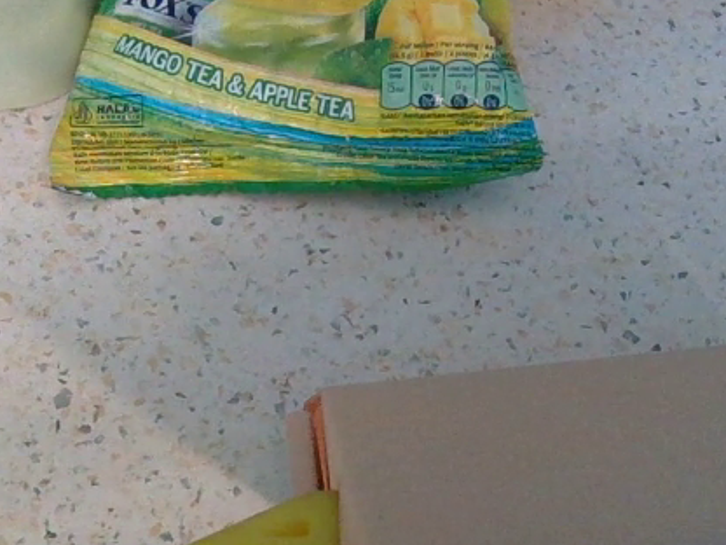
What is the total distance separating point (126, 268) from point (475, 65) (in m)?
0.108

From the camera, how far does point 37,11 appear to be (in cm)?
17.8

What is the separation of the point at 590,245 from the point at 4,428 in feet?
0.551

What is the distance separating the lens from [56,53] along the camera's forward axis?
191mm

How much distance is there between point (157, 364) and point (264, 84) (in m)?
0.079

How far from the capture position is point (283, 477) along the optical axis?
0.166 meters

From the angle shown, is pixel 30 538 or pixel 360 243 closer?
pixel 30 538

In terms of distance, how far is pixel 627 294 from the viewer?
0.656 feet

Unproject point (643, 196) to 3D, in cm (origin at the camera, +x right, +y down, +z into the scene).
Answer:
(8.7, -2.4, 21.5)

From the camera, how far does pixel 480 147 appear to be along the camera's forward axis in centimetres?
18.5

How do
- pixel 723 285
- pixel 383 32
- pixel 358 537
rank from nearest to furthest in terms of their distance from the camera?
1. pixel 358 537
2. pixel 383 32
3. pixel 723 285

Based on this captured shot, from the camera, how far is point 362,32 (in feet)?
0.604

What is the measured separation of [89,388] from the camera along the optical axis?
168 mm

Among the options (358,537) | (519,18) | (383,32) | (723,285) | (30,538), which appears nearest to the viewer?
(358,537)

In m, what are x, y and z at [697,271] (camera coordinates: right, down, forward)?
(0.100, 0.000, 0.206)

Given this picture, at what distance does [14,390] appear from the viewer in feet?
0.543

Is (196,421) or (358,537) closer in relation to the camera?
(358,537)

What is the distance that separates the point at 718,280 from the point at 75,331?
0.184m

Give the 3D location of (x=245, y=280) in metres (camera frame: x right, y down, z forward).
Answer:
(-0.032, 0.002, 0.186)

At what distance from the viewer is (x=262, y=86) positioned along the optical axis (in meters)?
0.181

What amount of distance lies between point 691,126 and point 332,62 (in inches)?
5.00
